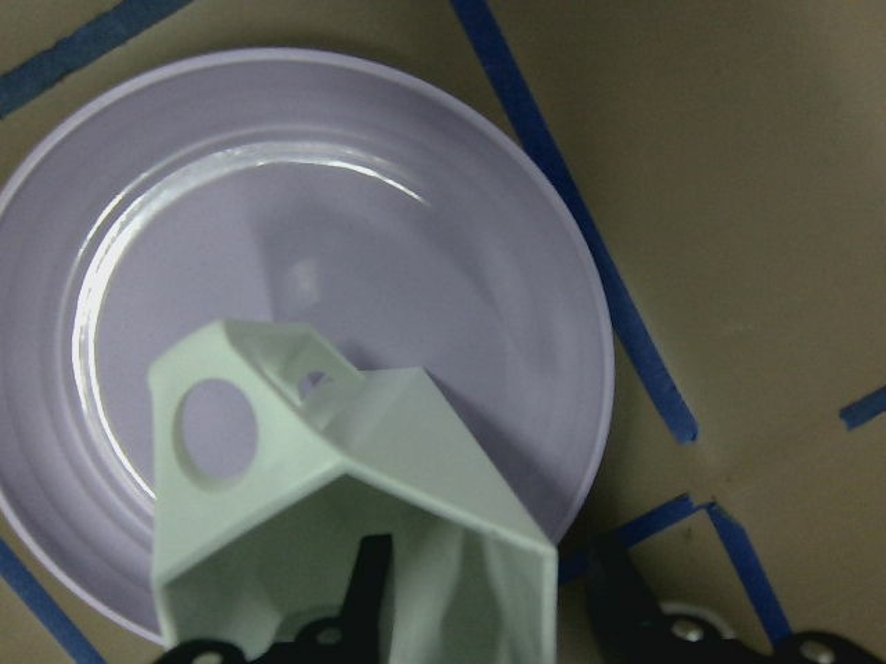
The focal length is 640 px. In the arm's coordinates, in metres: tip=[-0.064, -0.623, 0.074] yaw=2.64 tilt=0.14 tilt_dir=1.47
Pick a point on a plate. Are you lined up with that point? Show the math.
Plate: pixel (321, 190)
Where the gripper would land: (496, 564)
Gap right in the image: about -0.048 m
Gap up in the image: about 0.091 m
Image right, in the arm's axes = (cos(yaw), sin(yaw)) = (cos(2.64), sin(2.64)) = (-0.877, 0.481)
Image up, in the arm's axes = (-sin(yaw), cos(yaw)) = (-0.481, -0.877)
Move = gap right * image right + gap up * image up = -0.048 * (-0.877, 0.481) + 0.091 * (-0.481, -0.877) = (-0.002, -0.103) m
New position = tip + move = (-0.064, -0.623) + (-0.002, -0.103) = (-0.066, -0.726) m
Length of the move = sqrt((-0.002)^2 + (-0.103)^2) = 0.103 m
Lined up (within 0.02 m)? 0.103 >= 0.02, so no
